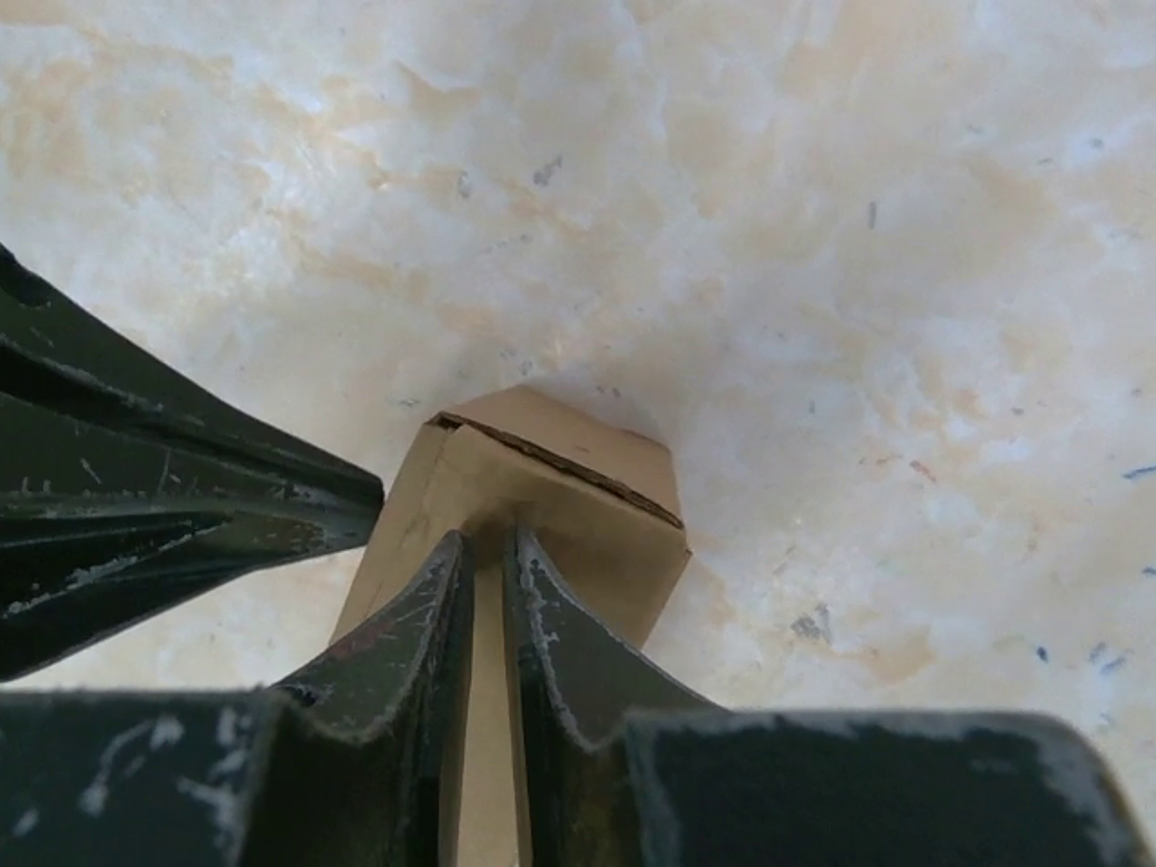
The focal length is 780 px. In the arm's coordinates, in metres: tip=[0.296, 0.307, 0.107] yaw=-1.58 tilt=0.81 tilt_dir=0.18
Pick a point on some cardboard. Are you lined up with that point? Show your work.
Cardboard: at (517, 461)
Where the gripper would land if it went straight down: (489, 546)
Gap right in the picture ≈ 0.006 m
Gap up in the picture ≈ 0.016 m
Picture right, in the arm's axes = (cos(yaw), sin(yaw)) = (cos(-1.58), sin(-1.58)) = (-0.009, -1.000)
Picture up, in the arm's axes = (-sin(yaw), cos(yaw)) = (1.000, -0.009)
Move = gap right × picture right + gap up × picture up = 0.006 × (-0.009, -1.000) + 0.016 × (1.000, -0.009) = (0.016, -0.006) m
Goal = tip + move = (0.296, 0.307) + (0.016, -0.006) = (0.312, 0.301) m
Length of the move = √(0.016² + (-0.006)²) = 0.017 m
Lined up (within 0.02 m)? 0.017 < 0.02, so yes
